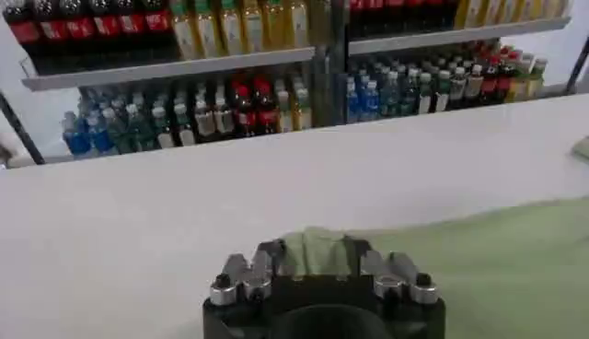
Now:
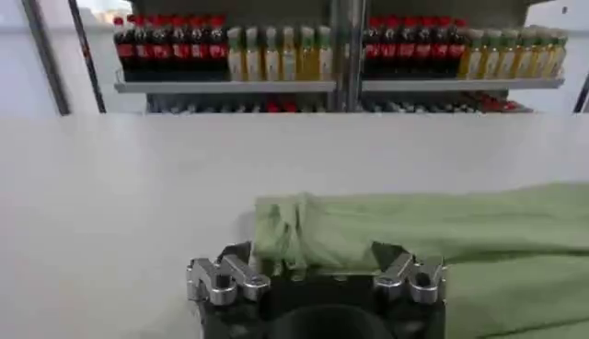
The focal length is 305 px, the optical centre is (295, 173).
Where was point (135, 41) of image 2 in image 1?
[37, 18]
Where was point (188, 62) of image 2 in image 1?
[120, 39]
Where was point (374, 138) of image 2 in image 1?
[440, 182]
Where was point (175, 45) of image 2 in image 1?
[97, 18]
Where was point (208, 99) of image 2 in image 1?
[157, 82]
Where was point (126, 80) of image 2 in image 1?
[39, 73]
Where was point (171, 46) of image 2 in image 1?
[92, 20]
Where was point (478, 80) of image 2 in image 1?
[477, 28]
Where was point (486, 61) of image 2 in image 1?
[487, 3]
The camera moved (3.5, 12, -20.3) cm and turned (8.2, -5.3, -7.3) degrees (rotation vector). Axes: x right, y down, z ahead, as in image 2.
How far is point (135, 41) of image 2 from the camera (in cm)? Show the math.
In image 1: (37, 18)
Lens distortion: small
Corrected for the turn = (37, 18) rotated by (-8.2, 5.3, 7.3) degrees = (112, 52)
Shift in x = 112 - 135 = -23 px
Pixels from centre = 112 - 295 = -183 px
Depth = (focal length * move right - pixels from centre * move ahead) / shift = (305 * 3.5 - (-183) * (-20.3)) / (-23) = (1067.5 - 3714.9) / (-23) = -2647.4 / (-23) = 115.1 cm
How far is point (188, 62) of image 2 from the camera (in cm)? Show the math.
In image 1: (120, 39)
Lens distortion: small
Corrected for the turn = (120, 39) rotated by (-8.2, 5.3, 7.3) degrees = (177, 76)
Shift in y = 76 - 62 = 14 px
Pixels from centre = 76 - 173 = -97 px
Depth = (focal length * move down - pixels from centre * move ahead) / shift = (305 * 12 - (-97) * (-20.3)) / 14 = (3660 - 1969.1) / 14 = 1690.9 / 14 = 120.8 cm
